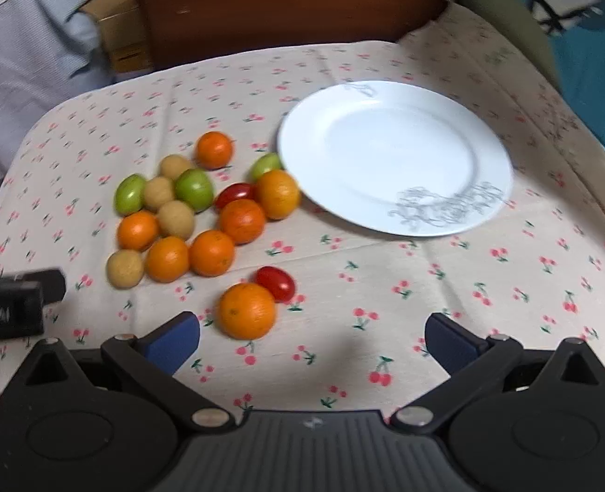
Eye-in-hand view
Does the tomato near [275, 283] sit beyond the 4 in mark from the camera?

yes

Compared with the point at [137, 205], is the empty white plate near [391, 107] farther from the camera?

yes

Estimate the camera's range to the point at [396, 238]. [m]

Its depth is about 0.238 m.

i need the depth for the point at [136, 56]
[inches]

The depth is 21.7 in.

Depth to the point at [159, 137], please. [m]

I'd estimate 0.318 m.

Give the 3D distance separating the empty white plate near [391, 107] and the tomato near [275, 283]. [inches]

Approximately 9.1 in.

